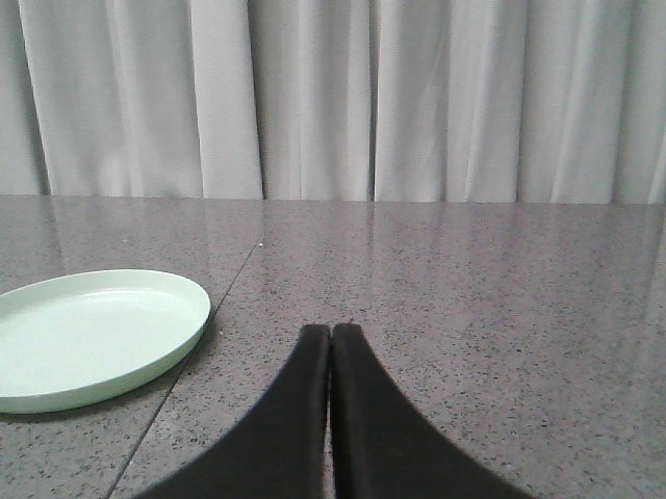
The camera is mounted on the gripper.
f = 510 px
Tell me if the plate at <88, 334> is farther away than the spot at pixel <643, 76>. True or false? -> false
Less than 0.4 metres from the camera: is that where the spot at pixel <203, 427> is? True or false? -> true
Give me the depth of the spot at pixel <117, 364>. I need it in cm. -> I'd estimate 34.1 centimetres.
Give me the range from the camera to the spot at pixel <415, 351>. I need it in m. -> I'd estimate 0.346 metres.
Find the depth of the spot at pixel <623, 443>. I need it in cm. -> Its depth is about 27.1 centimetres.
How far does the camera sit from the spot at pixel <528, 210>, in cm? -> Somewhere near 70.5 centimetres.
